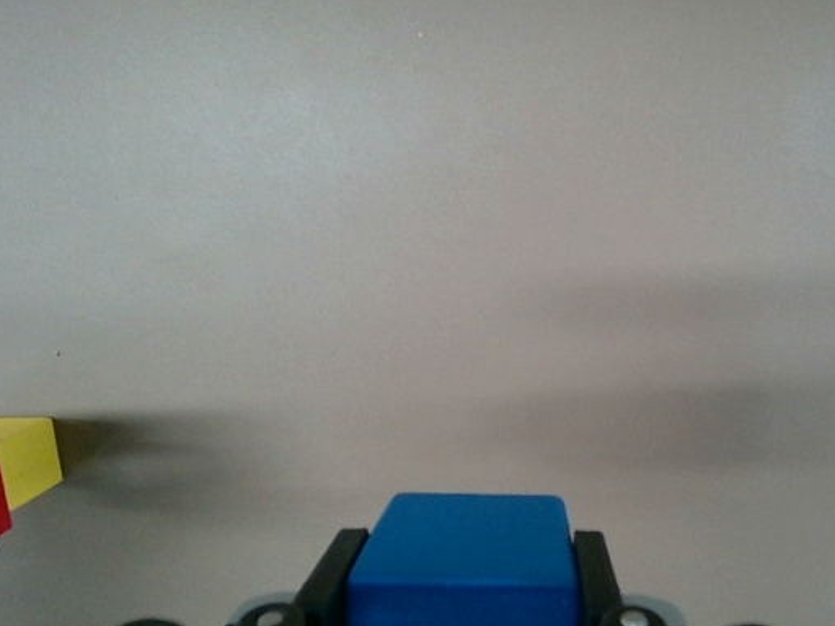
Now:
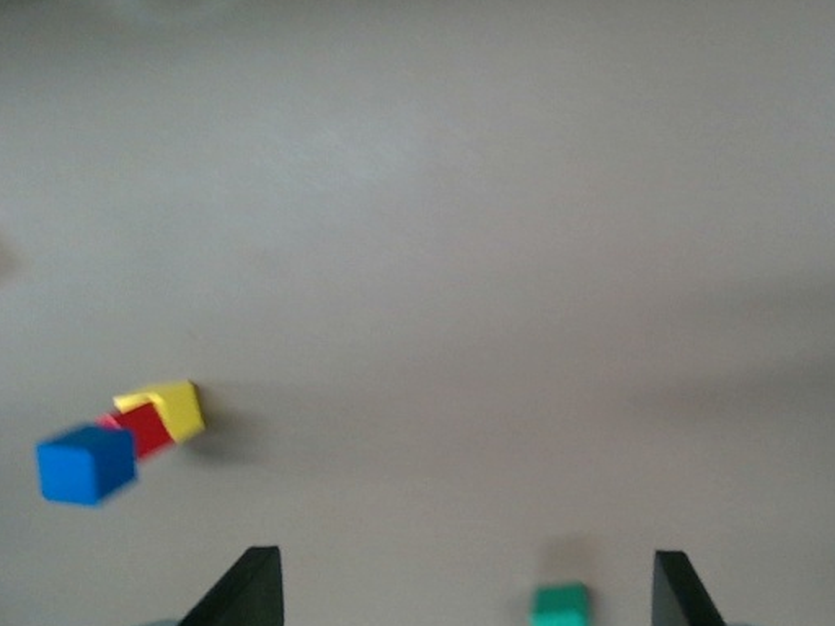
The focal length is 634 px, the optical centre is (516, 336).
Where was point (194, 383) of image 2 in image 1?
[55, 420]
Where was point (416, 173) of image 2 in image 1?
[412, 171]
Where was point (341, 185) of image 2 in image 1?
[302, 171]
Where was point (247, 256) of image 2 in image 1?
[152, 252]
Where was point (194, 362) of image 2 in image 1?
[55, 389]
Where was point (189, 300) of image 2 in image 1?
[58, 303]
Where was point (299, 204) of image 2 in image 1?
[237, 190]
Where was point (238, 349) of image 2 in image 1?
[126, 379]
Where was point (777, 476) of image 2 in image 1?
[816, 603]
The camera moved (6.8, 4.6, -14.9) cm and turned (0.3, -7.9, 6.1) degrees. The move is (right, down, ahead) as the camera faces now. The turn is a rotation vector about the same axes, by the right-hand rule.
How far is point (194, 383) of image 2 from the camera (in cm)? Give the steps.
Same point in image 1: (55, 420)
Lens distortion: small
With the camera's turn undone = (55, 420) rotated by (-0.3, 7.9, -6.1) degrees = (187, 457)
Disparity in y = 457 - 383 = 74 px
Pixels from centre = 457 - 336 = 121 px
Depth = (focal length * move down - pixels from centre * move ahead) / disparity = (634 * 4.6 - 121 * (-14.9)) / 74 = (2916.4 - (-1802.9)) / 74 = 4719.3 / 74 = 63.8 cm
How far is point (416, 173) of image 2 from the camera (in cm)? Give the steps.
Same point in image 1: (412, 171)
Lens distortion: small
With the camera's turn undone = (412, 171) rotated by (-0.3, 7.9, -6.1) degrees = (484, 184)
Disparity in x = 484 - 416 = 68 px
Pixels from centre = 484 - 516 = -32 px
Depth = (focal length * move right - pixels from centre * move ahead) / disparity = (634 * 6.8 - (-32) * (-14.9)) / 68 = (4311.2 - 476.8) / 68 = 3834.4 / 68 = 56.4 cm
